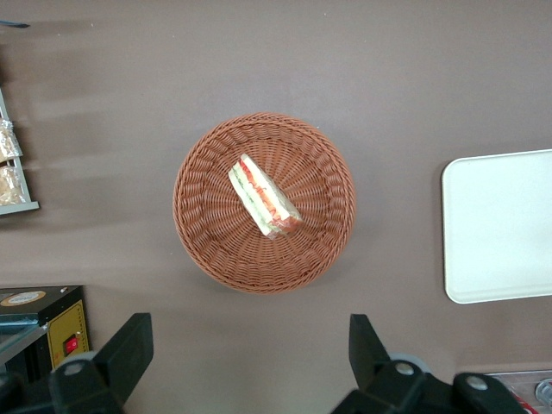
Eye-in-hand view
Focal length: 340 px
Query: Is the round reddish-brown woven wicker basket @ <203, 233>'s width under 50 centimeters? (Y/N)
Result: Y
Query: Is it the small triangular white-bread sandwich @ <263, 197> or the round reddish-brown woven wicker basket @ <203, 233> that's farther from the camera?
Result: the round reddish-brown woven wicker basket
